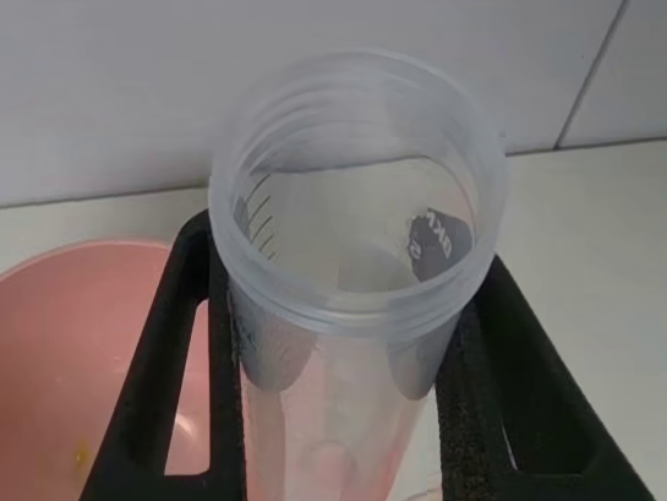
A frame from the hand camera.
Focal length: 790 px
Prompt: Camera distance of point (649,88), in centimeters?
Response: 37.4 cm

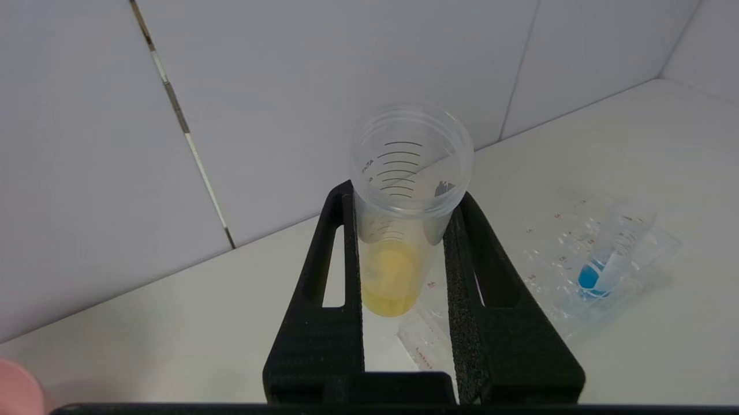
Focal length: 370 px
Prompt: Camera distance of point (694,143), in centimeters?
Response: 53.9 cm

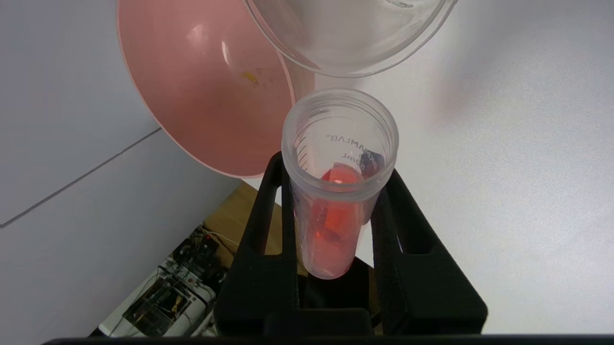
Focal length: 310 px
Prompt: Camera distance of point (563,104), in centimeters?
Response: 17.7 cm

